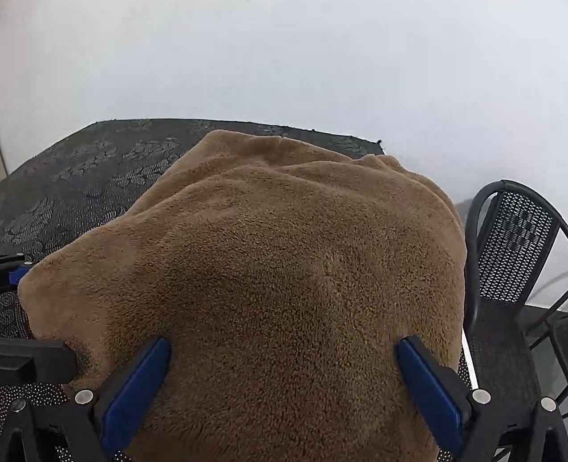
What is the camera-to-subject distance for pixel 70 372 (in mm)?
78

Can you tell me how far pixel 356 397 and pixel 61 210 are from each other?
34.8 centimetres

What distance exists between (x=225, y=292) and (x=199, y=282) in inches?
0.47

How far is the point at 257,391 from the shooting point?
8.2 centimetres

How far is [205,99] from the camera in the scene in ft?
1.83

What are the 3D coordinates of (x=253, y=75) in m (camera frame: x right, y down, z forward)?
(-0.064, -0.331, 0.516)

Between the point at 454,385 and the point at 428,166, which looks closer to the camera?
the point at 454,385

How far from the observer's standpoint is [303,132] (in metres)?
0.53

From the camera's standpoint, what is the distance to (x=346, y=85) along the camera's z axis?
49.5cm

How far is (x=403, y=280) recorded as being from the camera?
0.11m

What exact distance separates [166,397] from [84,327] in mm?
48

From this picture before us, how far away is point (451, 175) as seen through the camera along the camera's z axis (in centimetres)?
55.2

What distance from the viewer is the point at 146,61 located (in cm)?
50.4

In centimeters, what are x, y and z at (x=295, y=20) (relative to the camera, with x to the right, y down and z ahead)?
(2.3, -41.8, 42.7)

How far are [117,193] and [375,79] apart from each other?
1.639 ft

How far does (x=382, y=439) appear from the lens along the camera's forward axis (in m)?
0.07

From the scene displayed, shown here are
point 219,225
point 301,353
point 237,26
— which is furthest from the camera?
point 237,26

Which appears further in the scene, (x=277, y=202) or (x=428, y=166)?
(x=428, y=166)

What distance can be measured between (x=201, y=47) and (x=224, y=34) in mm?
59

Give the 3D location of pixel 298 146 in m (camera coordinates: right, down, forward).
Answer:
(0.011, -0.065, 0.207)

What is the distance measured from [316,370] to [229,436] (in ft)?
0.13

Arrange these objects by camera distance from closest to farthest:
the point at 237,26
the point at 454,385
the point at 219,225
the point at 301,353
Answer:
the point at 454,385, the point at 301,353, the point at 219,225, the point at 237,26

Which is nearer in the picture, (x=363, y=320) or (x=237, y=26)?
(x=363, y=320)
